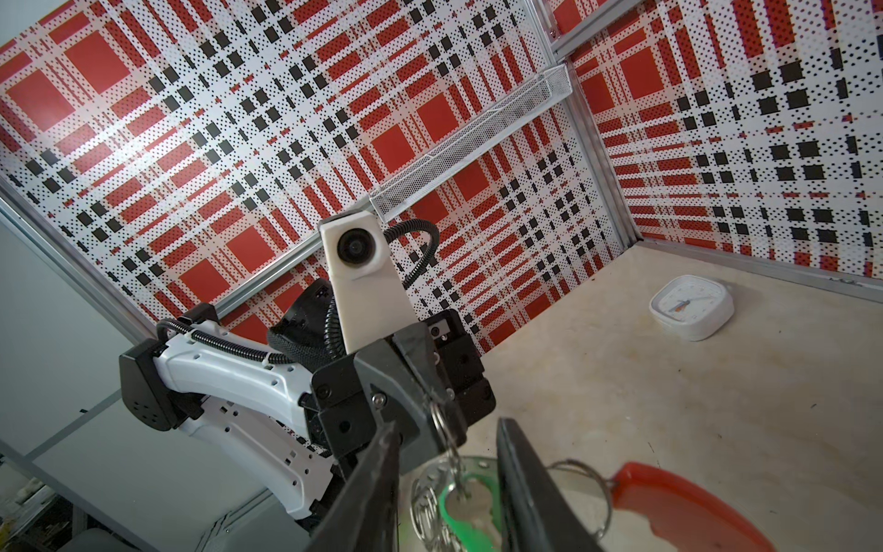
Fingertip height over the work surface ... 0.355 m
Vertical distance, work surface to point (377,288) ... 0.380 m
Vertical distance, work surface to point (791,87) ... 0.248 m
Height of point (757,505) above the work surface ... 0.000 m
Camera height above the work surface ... 0.424 m
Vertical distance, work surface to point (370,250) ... 0.400 m
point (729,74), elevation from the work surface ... 0.288 m
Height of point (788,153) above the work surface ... 0.161 m
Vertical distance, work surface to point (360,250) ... 0.404 m
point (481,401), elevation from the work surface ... 0.290 m
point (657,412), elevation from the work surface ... 0.000 m
